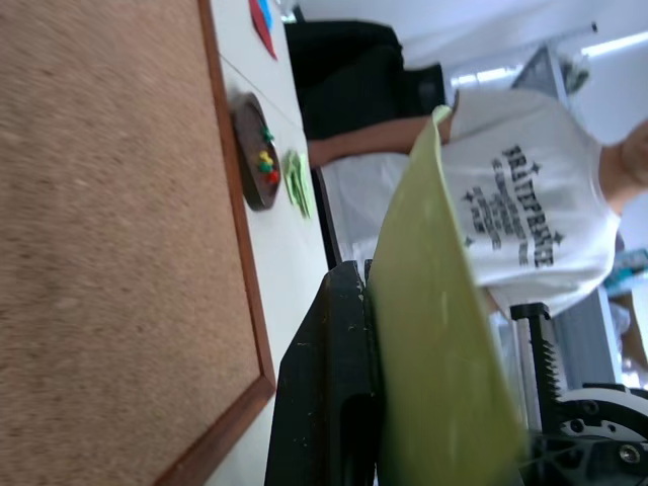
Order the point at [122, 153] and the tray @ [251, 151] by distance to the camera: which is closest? The point at [122, 153] sits closer.
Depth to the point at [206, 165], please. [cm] Roughly 24.3 cm.
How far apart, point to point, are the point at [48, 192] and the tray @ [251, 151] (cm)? About 22.0 cm, straight-line.
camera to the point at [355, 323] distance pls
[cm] The point at [355, 323] sits about 6.8 cm away.
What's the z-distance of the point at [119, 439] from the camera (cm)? Estimated at 13.8 cm.
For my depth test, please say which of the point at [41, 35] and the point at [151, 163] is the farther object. Probably the point at [151, 163].
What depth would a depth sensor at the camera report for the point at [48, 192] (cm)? Close to 12.6 cm.
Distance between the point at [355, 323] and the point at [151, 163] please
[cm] That's roughly 15.2 cm.
